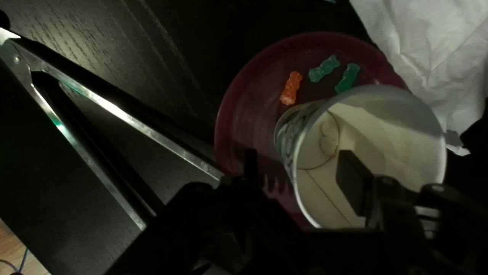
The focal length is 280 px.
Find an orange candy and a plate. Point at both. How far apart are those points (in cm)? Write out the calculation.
Orange candy: at (291, 87), depth: about 24.9 cm
Plate: at (248, 110), depth: about 25.5 cm
Gap across the image: about 4.3 cm
Depth gap = 25.5 - 24.9 = 0.6 cm
Distance = sqrt(gap across the image^2 + depth gap^2) = sqrt(4.3^2 + 0.6^2) = 4.3 cm
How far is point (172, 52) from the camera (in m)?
0.24
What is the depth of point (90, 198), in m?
0.25
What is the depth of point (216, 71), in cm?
24.8
